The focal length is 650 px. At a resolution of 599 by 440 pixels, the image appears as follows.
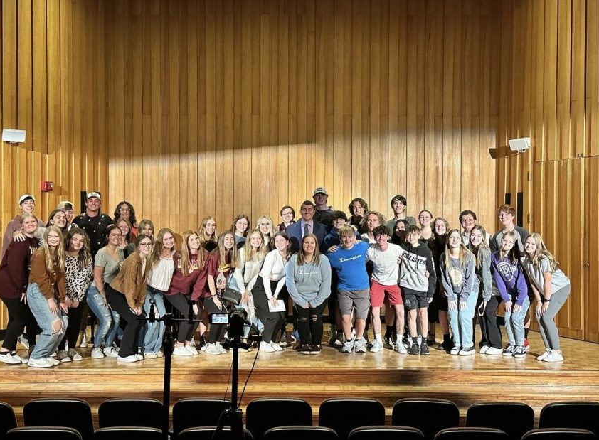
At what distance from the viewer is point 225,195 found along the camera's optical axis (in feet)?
35.5

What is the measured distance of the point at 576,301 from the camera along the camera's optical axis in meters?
8.94

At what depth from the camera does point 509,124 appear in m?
10.4

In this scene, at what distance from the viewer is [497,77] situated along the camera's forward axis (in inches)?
423

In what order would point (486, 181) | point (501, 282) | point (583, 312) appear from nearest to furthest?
point (501, 282), point (583, 312), point (486, 181)

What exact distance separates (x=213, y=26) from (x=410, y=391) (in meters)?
7.17

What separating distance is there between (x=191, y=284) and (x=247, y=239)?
33.4 inches

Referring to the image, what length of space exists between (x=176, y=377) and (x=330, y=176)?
5118mm

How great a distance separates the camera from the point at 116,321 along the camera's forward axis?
24.2ft

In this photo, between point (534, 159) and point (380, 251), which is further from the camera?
point (534, 159)

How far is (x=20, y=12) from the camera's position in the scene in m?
8.85

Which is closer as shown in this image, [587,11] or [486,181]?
[587,11]

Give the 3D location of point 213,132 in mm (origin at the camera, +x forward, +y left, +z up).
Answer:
(10895, 1460, 1478)

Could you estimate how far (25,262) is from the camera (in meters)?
6.92

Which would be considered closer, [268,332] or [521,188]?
[268,332]

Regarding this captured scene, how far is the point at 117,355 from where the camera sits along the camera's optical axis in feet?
24.0

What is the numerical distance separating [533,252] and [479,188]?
3.71 m

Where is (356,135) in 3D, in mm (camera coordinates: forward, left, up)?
(10890, -965, 1427)

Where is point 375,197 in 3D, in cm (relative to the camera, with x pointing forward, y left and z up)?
(1079, -128, 38)

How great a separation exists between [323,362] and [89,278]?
272cm

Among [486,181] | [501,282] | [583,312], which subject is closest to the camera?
[501,282]

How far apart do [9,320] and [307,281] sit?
3405mm

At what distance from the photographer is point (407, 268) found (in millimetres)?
7421
